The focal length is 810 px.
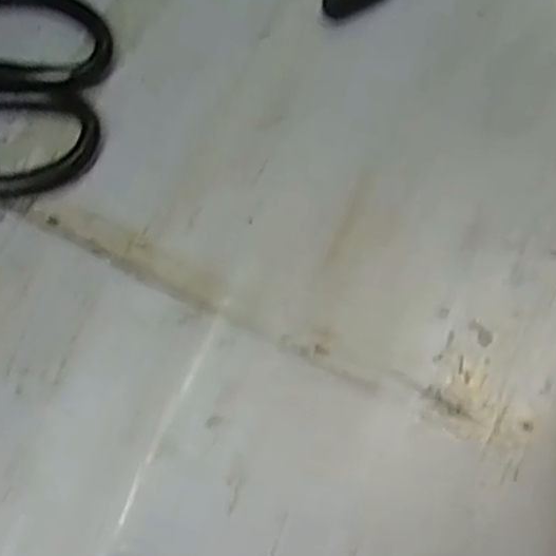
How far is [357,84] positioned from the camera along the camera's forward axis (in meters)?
0.36

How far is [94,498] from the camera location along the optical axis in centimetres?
29.2

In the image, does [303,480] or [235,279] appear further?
[235,279]

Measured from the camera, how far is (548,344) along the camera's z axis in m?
0.31

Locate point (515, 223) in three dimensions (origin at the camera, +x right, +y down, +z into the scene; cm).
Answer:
(9.7, -2.2, 32.7)

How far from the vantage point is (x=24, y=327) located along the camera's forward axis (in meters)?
0.32

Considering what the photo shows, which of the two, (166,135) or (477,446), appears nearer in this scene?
(477,446)

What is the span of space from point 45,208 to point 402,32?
172mm

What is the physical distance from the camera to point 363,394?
0.999ft

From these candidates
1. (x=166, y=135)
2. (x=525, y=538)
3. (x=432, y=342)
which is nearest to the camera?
(x=525, y=538)

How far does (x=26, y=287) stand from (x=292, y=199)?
11.1 centimetres

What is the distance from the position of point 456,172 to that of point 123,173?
0.449 ft

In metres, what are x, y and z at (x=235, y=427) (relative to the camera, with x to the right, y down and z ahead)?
(-0.016, 0.057, 0.302)

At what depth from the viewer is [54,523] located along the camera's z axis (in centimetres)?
28.8

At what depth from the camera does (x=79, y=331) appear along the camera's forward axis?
317 millimetres

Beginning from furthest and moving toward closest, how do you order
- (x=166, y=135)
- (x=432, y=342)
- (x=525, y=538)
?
(x=166, y=135) → (x=432, y=342) → (x=525, y=538)

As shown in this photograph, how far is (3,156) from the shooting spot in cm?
34.8

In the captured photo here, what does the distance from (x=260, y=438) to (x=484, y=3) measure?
0.22 m

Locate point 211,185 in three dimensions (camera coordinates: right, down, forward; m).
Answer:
(-0.027, -0.037, 0.340)

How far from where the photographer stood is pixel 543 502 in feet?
0.94

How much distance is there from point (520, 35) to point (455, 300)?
12.9cm

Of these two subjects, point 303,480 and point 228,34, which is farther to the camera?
point 228,34

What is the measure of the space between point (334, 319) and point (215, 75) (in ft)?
0.40
